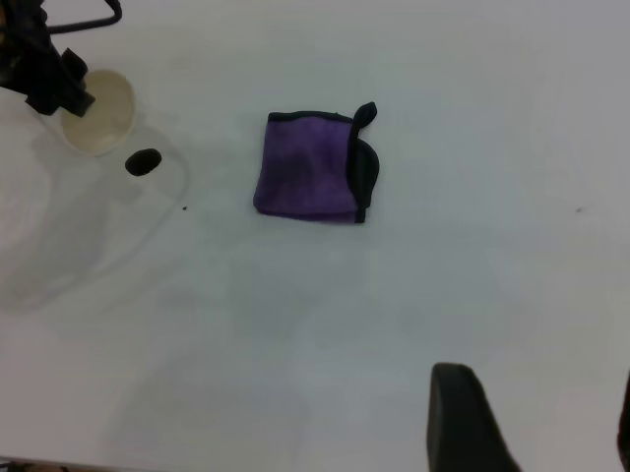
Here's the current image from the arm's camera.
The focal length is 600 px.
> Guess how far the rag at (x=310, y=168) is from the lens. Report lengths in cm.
The camera is 58.3 centimetres from the rag at (x=310, y=168).
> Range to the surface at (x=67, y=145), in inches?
Close to 24.8 inches.
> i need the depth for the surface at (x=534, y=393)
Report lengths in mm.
Close to 464 millimetres.
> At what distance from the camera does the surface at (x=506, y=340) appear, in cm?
About 48.8 centimetres.
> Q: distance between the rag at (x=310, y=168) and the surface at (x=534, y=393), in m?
Straight line: 0.281 metres.
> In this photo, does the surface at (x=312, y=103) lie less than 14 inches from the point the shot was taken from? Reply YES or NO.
NO
